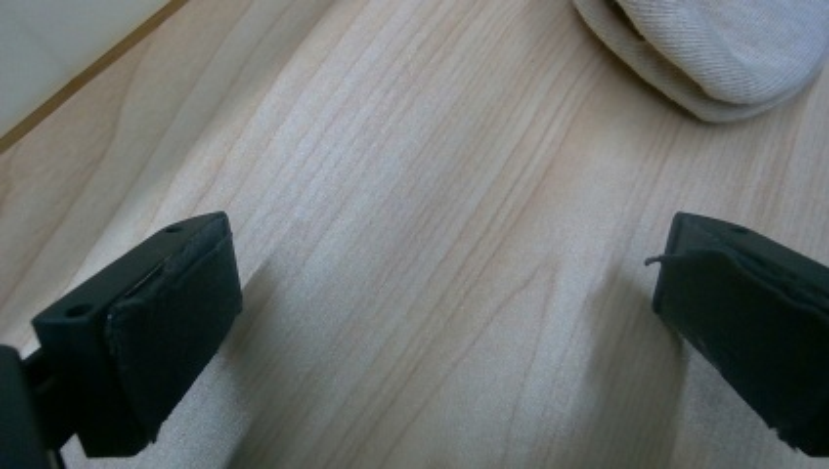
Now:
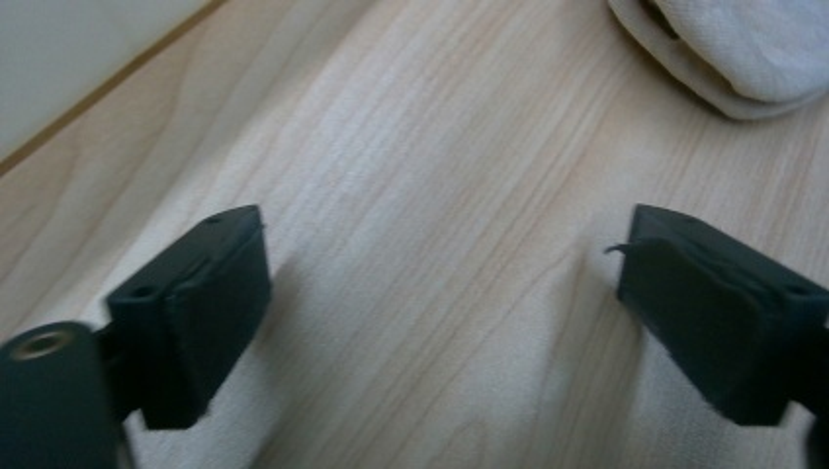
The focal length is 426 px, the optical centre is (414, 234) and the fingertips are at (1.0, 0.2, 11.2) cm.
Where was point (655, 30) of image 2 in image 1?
[622, 31]
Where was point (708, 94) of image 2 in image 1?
[680, 97]
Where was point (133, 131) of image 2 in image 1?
[70, 161]
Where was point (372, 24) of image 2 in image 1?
[325, 34]
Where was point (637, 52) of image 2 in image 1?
[605, 54]
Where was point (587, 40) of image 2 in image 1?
[553, 42]
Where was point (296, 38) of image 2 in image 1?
[245, 52]
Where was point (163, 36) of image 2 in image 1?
[101, 56]
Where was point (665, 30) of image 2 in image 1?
[631, 31]
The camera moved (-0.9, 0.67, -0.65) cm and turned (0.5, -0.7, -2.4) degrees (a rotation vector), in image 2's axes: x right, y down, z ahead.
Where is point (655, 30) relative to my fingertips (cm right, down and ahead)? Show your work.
In image 1: (622, 31)
Lens distortion: small
Corrected for the turn = (622, 31) rotated by (-0.5, 0.7, 2.4) degrees = (636, 43)
Parallax in x = 636 - 655 = -19 px
Pixels from centre = 636 - 414 = 222 px
Depth = (focal length * move right - pixels from centre * move ahead) / parallax = (426 * (-0.9) - 222 * (-0.65)) / (-19) = (-383.4 - (-144.3)) / (-19) = -239.1 / (-19) = 12.6 cm
Right of the camera = (x - centre x) * depth / focal length = (655 - 414) * 12.6 / 426 = 7.1 cm
Down from the camera = (y - centre y) * depth / focal length = (30 - 234) * 12.6 / 426 = -6.0 cm
From the fingertips = (right, down, depth) - fingertips = (7.1, -6.0, 12.6) - (1.0, 0.2, 11.2) = (6.1, -6.2, 1.4) cm
Between the fingers? no
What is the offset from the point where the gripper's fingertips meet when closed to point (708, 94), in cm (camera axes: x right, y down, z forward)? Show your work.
In image 1: (680, 97)
Lens distortion: small
Corrected for the turn = (680, 97) rotated by (-0.5, 0.7, 2.4) degrees = (692, 111)
Parallax in y = 111 - 94 = 17 px
Pixels from centre = 111 - 234 = -123 px
Depth = (focal length * move down - pixels from centre * move ahead) / parallax = (426 * 0.67 - (-123) * (-0.65)) / 17 = (285.42 - 79.95) / 17 = 205.47 / 17 = 12.1 cm
Right of the camera ~ 8.5 cm
Down from the camera ~ -4.0 cm
From the fingertips = (right, down, depth) - fingertips = (8.5, -4.0, 12.1) - (1.0, 0.2, 11.2) = (7.5, -4.2, 0.9) cm
Between the fingers? no
